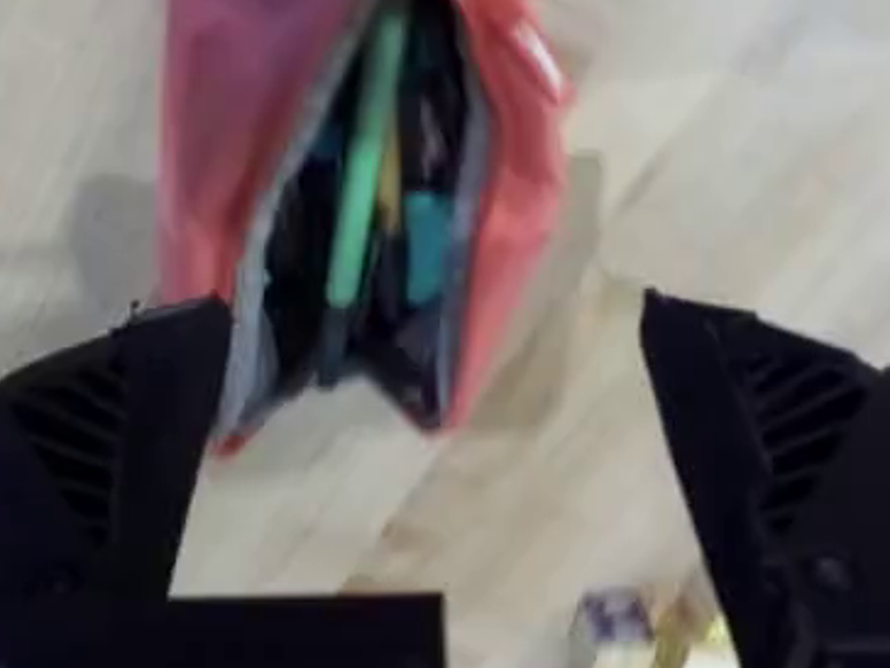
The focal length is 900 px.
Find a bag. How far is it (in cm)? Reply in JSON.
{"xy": [363, 148], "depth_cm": 26.9}
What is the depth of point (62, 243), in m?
0.316
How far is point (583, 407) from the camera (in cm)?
38.2
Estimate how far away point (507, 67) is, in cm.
21.4
